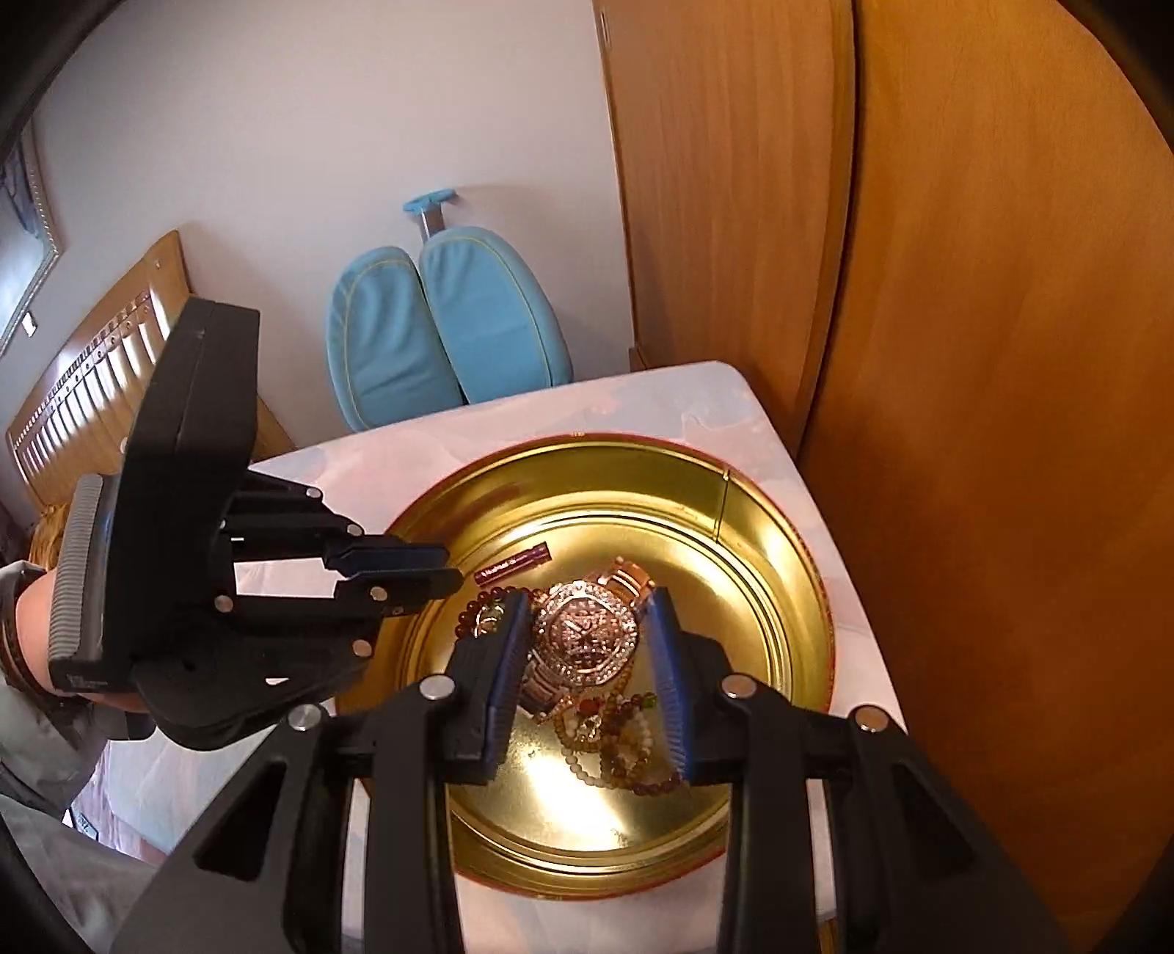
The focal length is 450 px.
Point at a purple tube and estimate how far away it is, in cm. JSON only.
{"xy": [514, 563], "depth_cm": 31.7}
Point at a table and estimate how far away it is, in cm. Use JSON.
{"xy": [367, 470], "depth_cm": 42.1}
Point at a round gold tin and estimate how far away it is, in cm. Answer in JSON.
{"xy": [764, 514], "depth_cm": 25.0}
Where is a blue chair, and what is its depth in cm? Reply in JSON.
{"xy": [441, 331], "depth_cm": 72.8}
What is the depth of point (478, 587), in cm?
31.5
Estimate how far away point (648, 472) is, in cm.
30.3
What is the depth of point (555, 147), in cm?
74.4
